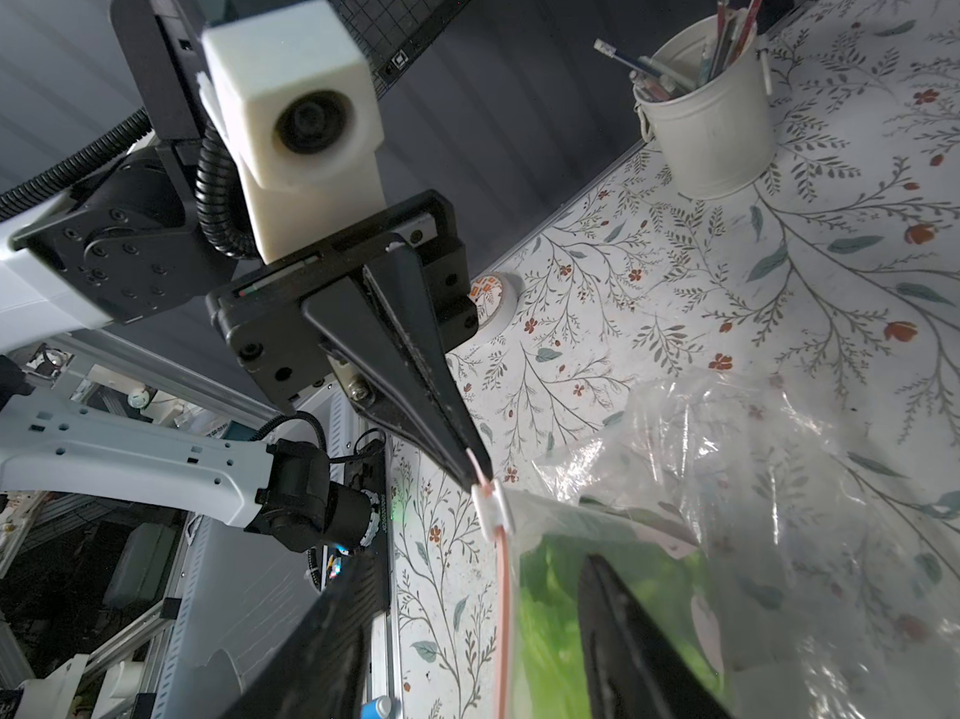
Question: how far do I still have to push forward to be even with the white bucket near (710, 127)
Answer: Around 32.4 centimeters.

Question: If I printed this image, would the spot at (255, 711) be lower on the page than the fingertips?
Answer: Yes.

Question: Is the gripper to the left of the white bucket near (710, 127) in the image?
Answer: Yes.

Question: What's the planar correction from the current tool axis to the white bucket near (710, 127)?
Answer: 19.0 centimeters right, 8.2 centimeters up.

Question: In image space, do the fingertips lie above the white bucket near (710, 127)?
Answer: No.

